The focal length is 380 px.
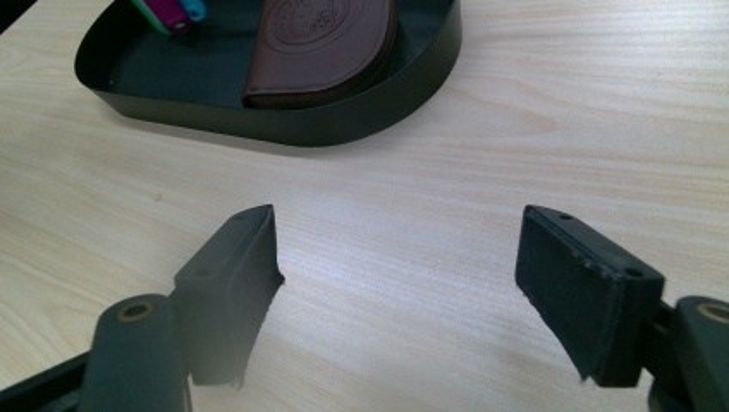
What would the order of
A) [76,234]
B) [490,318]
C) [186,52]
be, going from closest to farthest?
[490,318], [76,234], [186,52]

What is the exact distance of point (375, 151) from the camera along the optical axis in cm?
19.6

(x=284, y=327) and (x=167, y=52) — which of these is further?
(x=167, y=52)

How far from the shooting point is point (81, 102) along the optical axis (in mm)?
308

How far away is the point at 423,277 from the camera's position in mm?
157

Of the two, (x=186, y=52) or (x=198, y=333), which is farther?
(x=186, y=52)

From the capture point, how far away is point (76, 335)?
19.2cm

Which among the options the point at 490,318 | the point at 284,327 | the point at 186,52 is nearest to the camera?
the point at 490,318

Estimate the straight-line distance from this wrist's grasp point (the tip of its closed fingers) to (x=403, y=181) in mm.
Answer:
74

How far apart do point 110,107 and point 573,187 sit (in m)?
0.32

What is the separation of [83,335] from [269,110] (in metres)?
0.15

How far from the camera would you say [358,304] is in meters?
0.16

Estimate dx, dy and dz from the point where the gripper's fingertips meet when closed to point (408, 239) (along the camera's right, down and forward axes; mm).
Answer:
(11, 9, 55)

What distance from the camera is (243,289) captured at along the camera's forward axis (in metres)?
0.08

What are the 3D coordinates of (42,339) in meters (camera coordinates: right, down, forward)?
(-0.171, 0.071, 0.197)

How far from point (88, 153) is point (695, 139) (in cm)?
35.7

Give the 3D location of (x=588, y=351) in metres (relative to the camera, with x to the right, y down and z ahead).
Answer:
(0.044, 0.029, 0.073)

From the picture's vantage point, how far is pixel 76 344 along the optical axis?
0.19 meters

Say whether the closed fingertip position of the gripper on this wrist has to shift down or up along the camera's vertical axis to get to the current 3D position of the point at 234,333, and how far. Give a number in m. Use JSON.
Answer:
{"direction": "down", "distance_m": 0.018}

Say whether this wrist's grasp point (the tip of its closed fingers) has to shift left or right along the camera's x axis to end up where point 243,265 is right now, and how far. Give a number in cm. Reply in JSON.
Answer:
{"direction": "left", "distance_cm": 3.4}

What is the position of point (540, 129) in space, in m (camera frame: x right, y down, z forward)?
(0.083, -0.036, 0.175)

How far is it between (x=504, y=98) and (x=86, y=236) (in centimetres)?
25.5

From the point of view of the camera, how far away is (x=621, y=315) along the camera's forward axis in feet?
0.21

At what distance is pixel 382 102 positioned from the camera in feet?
0.61

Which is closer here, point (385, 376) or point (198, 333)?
point (198, 333)

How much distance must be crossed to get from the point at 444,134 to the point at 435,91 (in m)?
0.03

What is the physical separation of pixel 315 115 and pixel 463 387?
13.5 centimetres
